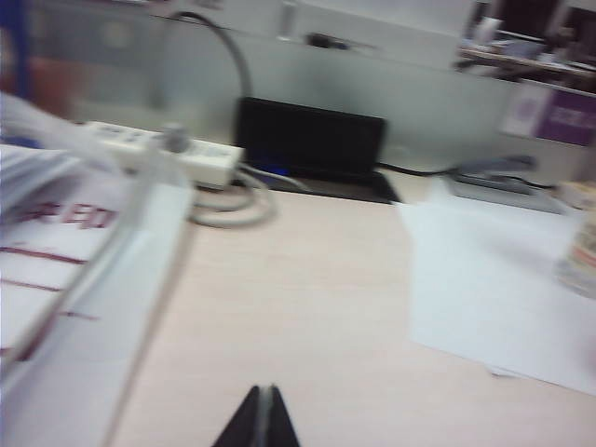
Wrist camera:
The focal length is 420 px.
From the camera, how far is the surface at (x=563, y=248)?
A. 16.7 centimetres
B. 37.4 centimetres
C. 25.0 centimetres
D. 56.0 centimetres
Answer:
D.
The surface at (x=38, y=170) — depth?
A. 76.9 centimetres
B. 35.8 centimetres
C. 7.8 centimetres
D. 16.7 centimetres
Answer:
B.
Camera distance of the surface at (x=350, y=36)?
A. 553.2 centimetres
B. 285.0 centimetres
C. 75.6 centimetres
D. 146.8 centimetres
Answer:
C.
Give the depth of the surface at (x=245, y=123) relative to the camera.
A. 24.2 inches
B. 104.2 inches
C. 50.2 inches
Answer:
A.
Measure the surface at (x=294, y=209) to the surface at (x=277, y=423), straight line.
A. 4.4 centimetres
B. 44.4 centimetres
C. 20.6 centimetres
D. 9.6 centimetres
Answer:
B.
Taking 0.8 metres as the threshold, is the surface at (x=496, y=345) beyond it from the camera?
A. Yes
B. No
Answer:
B.
